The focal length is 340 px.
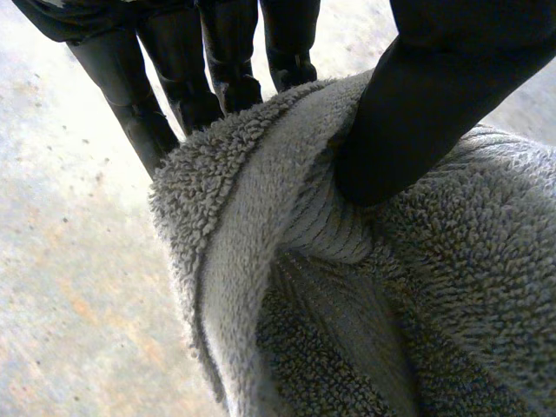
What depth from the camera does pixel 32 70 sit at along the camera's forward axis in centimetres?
73.2

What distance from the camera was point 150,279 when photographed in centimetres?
64.9

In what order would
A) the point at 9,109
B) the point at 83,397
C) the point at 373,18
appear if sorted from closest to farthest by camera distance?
the point at 83,397
the point at 9,109
the point at 373,18

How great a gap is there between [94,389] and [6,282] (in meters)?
0.255

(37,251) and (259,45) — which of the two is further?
(259,45)

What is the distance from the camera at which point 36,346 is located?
23.65 inches

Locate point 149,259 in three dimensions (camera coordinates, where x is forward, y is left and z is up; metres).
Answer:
(0.658, 0.249, -0.093)

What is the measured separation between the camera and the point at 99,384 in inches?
23.45

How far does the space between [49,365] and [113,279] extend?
17.6 centimetres

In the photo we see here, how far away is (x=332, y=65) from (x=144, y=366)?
0.755m

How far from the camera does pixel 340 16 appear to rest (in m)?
0.850

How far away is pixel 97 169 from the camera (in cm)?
69.1

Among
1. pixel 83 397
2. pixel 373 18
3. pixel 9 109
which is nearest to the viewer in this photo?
pixel 83 397

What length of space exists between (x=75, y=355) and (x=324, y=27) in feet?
2.915

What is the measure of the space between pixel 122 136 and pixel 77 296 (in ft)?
1.082

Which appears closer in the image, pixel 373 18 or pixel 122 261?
pixel 122 261

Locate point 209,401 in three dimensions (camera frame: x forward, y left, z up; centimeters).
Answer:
(60.6, 12.3, -34.1)

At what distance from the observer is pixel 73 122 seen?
0.712 m

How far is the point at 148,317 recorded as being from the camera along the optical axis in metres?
0.631

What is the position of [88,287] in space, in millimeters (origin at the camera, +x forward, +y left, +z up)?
(634, 357, -143)

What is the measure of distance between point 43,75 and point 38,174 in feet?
0.753

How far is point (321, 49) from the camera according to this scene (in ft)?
2.685

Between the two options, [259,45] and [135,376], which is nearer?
[135,376]
